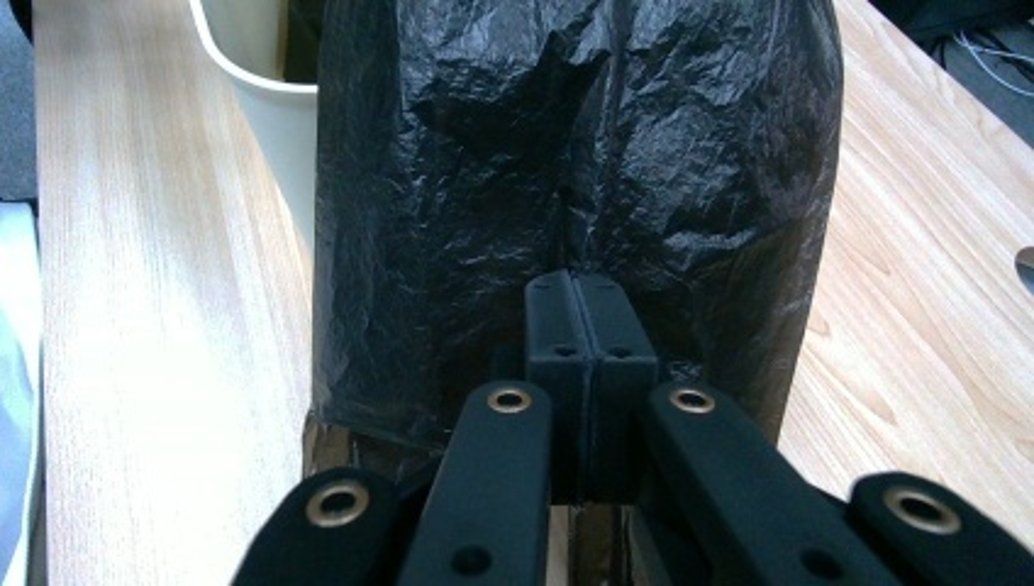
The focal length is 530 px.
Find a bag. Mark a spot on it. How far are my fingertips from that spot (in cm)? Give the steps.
Where the fingertips would meet: at (557, 323), depth ~ 11.2 cm
Bag: at (486, 184), depth ~ 10.5 cm
Forward = object depth - fingertip depth = 10.5 - 11.2 = -0.7 cm
Right of the fingertips ~ -1.5 cm
Down from the fingertips ~ -2.8 cm
Total distance = sqrt(forward**2 + right**2 + down**2) = sqrt((-0.7)**2 + (-1.5)**2 + (-2.8)**2) = 3.3 cm
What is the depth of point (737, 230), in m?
0.111
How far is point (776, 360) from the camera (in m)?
0.128
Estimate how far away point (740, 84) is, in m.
0.107
